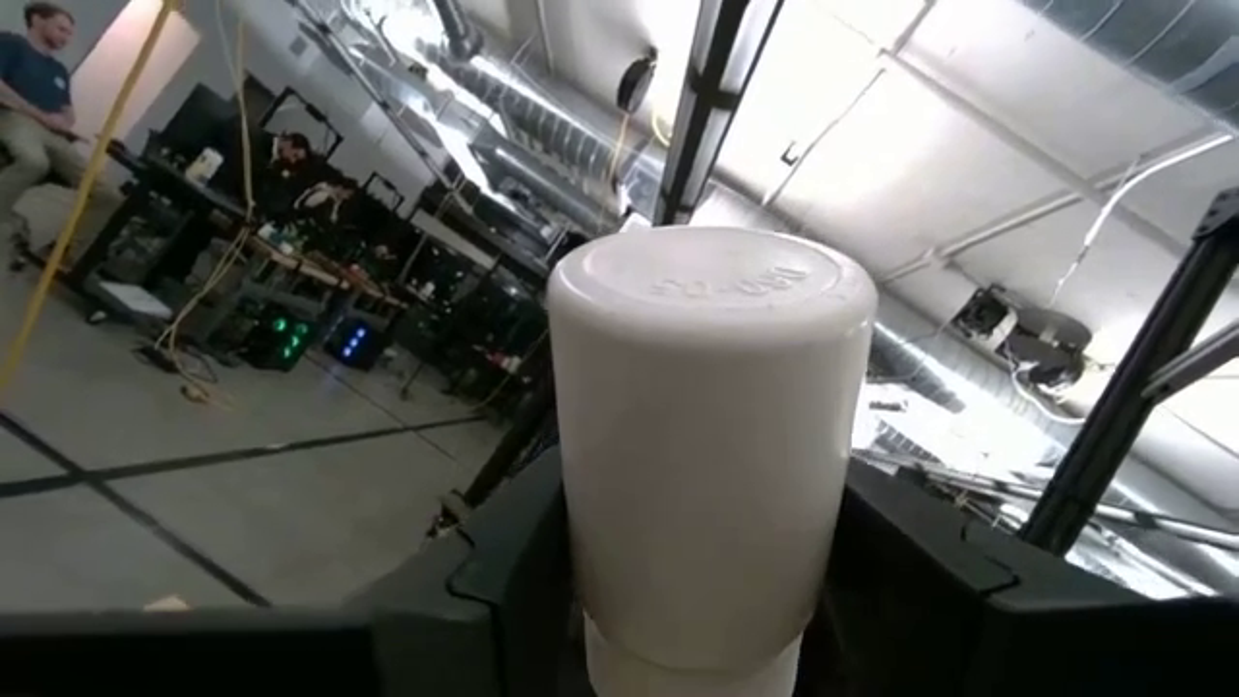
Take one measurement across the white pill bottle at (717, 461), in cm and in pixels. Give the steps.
True size ≈ 3.6 cm
Edge pixels: (562, 461), (846, 461)
Size in pixels = 846 - 562 = 284 px
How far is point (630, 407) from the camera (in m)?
0.071
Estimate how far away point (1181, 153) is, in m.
2.206
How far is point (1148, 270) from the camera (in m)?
2.741
